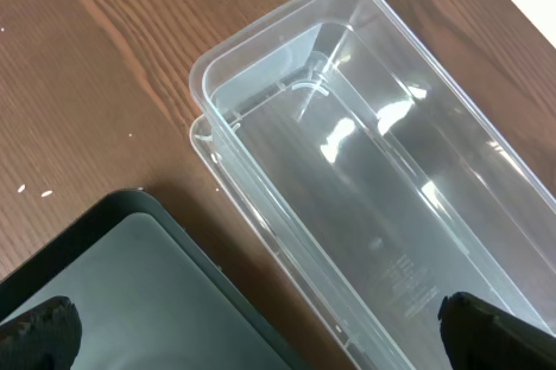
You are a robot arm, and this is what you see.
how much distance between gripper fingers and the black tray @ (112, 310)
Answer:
~21.0 centimetres
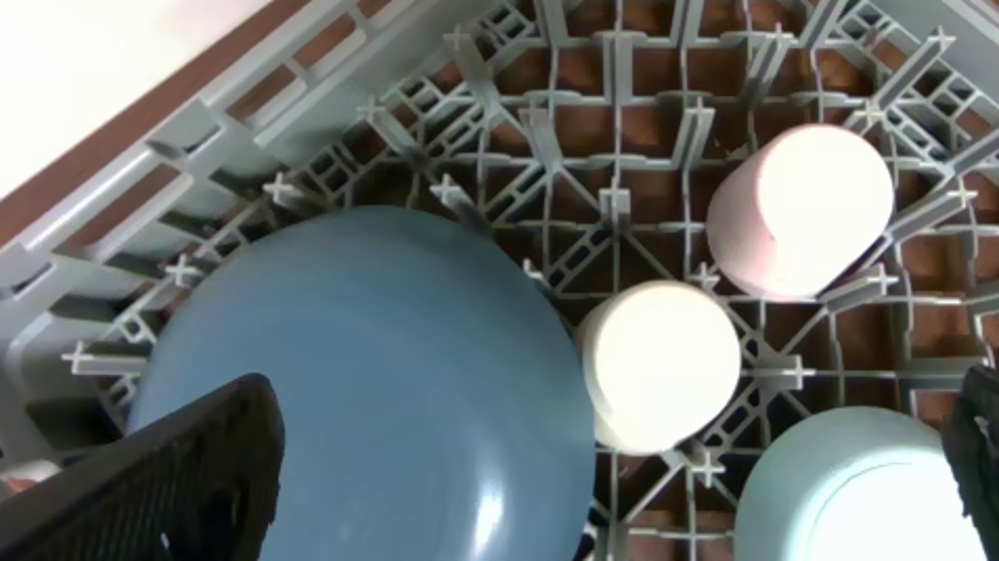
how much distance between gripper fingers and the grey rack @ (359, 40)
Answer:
~30.7 centimetres
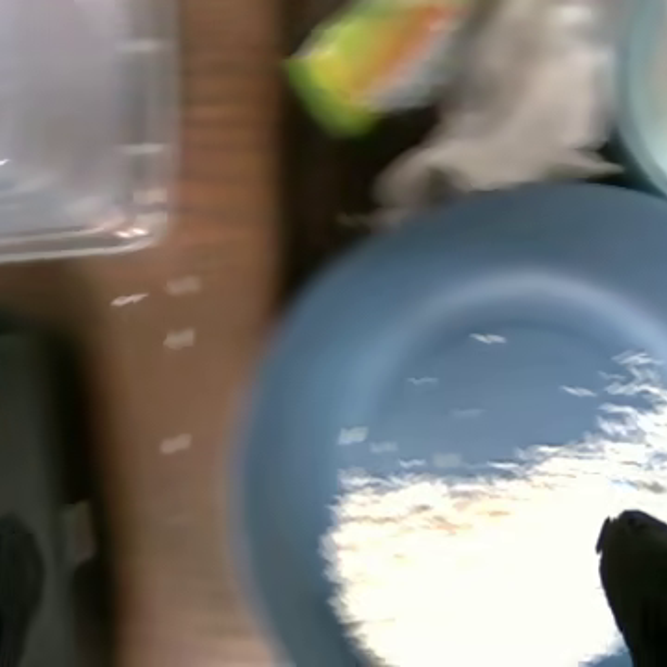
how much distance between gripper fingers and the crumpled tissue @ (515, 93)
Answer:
~16.5 centimetres
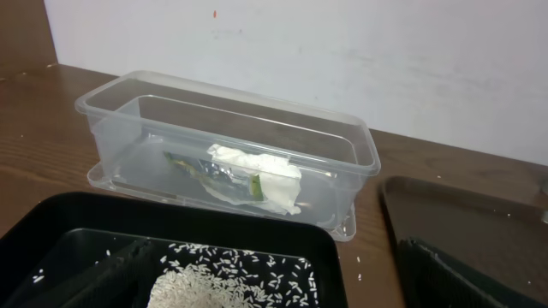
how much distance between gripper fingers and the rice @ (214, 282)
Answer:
~18.3 centimetres
